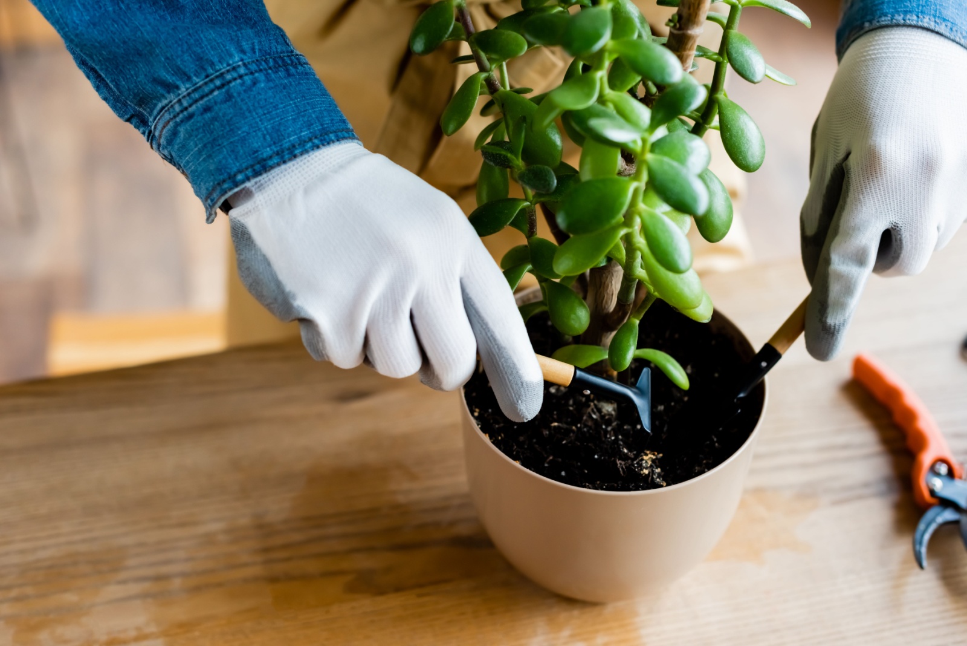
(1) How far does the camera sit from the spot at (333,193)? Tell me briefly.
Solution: It's roughly 54.1 centimetres from the lens.
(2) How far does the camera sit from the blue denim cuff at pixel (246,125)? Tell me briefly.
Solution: It's roughly 53.5 centimetres from the lens.
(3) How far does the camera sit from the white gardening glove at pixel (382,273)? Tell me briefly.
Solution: It's roughly 53.0 centimetres from the lens.
